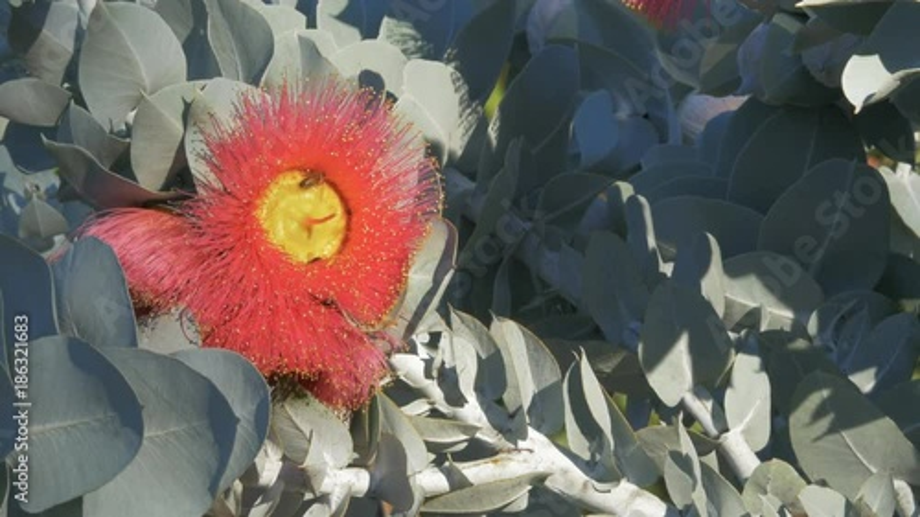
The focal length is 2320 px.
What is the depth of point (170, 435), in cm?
58.0
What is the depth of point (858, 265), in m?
0.72
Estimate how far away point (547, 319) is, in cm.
74.1
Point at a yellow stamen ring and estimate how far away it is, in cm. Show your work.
Location: (304, 216)
Opposite edges: (273, 181), (335, 252)
Span in the image = sqrt((335 - 273)**2 + (252 - 181)**2) = 94 px
True span ~ 2.6 cm
Depth = focal length * true span / span in the image = 2320 * 2.6 / 94 = 64.2 cm
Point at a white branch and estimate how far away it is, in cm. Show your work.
Location: (556, 276)
Opposite edges: (449, 170), (755, 468)
Span in the image = sqrt((755 - 449)**2 + (468 - 170)**2) = 427 px
True span ~ 13.6 cm
Depth = focal length * true span / span in the image = 2320 * 13.6 / 427 = 73.9 cm
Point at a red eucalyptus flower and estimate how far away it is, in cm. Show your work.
Location: (293, 236)
Opposite edges: (201, 328), (403, 126)
Span in the image = sqrt((403 - 201)**2 + (328 - 126)**2) = 286 px
True span ~ 7.8 cm
Depth = focal length * true span / span in the image = 2320 * 7.8 / 286 = 63.3 cm
